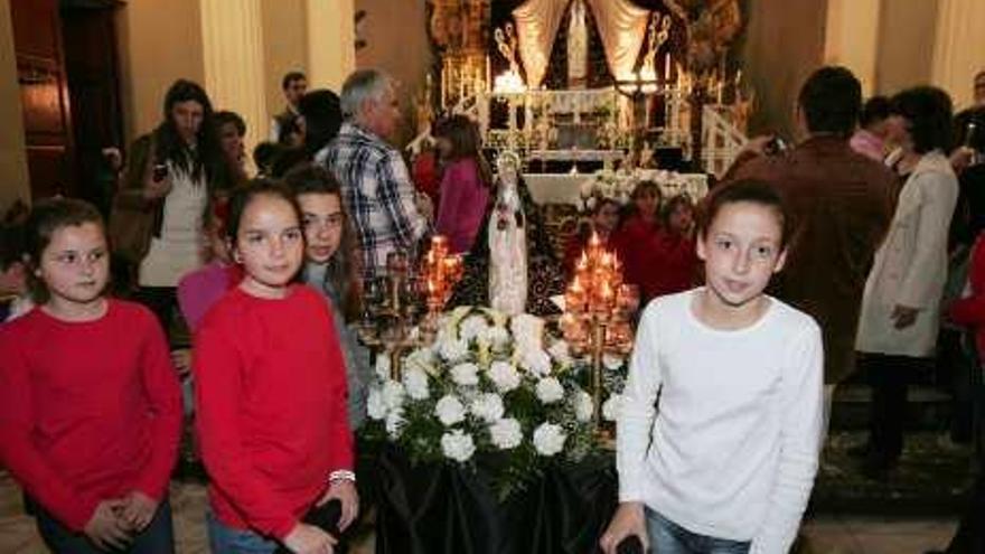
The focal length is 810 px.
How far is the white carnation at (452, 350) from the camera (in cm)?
249.2
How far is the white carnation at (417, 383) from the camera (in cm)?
246.5
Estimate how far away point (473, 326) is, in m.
2.54
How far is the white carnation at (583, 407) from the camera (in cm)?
245.7
